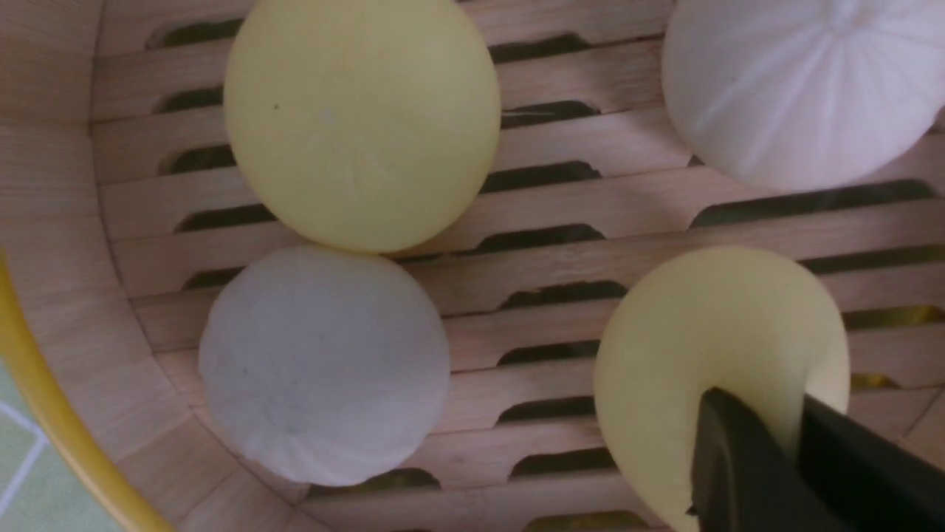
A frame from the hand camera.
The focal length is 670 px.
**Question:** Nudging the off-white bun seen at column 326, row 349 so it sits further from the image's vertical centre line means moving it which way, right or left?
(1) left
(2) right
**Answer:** (1) left

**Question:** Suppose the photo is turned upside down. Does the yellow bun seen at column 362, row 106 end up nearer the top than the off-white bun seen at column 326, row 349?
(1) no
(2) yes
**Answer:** (1) no

